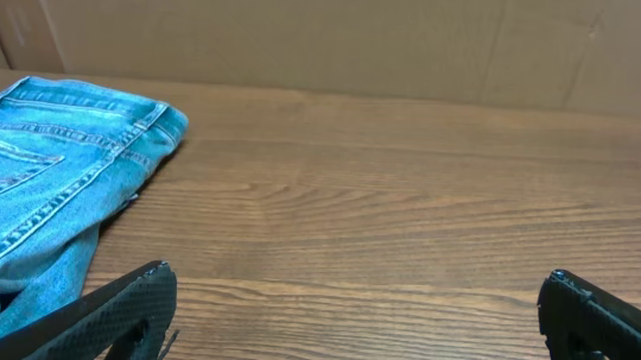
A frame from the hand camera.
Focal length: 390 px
**You're trying to reach the jeans at (78, 138). Move left or right?**
Left.

**Teleop check — nudging the hand 0.5 meters forward, would it still be short of the jeans at (78, 138)? True or false?**
False.

